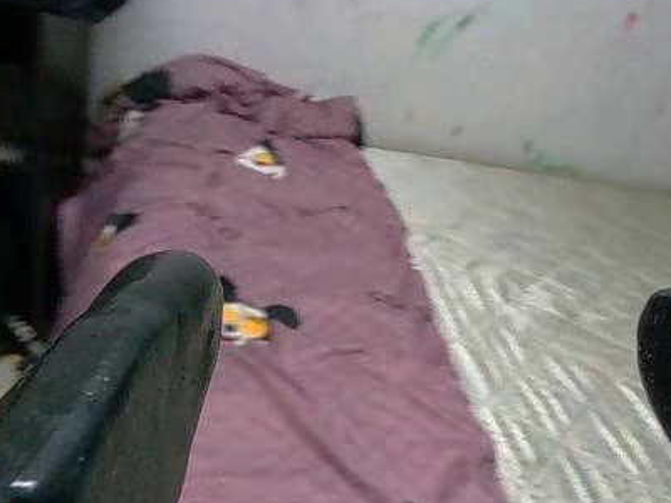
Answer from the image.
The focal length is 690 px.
camera range to point (490, 247) ... 118.0 cm
measured depth of point (445, 485) ... 62.2 cm
sensor-to-point (309, 131) distance ... 136.8 cm
point (438, 401) or point (336, 207) farther away ... point (336, 207)
closer: point (94, 317) or point (368, 482) ... point (94, 317)
